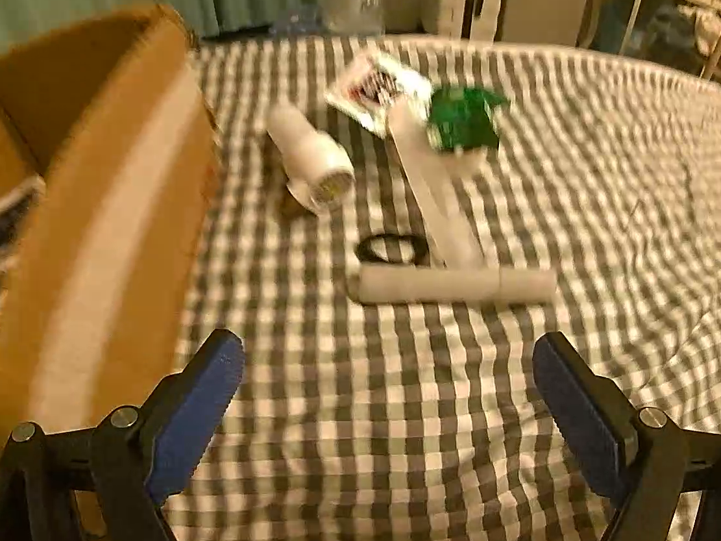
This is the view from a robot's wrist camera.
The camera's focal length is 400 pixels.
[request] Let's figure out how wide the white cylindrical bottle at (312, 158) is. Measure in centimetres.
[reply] 4 cm
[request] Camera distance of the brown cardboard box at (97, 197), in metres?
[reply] 0.13 m
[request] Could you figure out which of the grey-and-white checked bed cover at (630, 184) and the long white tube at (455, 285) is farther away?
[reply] The grey-and-white checked bed cover
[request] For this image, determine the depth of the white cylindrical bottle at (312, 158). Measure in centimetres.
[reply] 26 cm
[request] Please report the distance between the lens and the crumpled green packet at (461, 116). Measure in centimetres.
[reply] 28 cm
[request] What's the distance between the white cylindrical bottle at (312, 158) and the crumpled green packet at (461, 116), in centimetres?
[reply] 11 cm
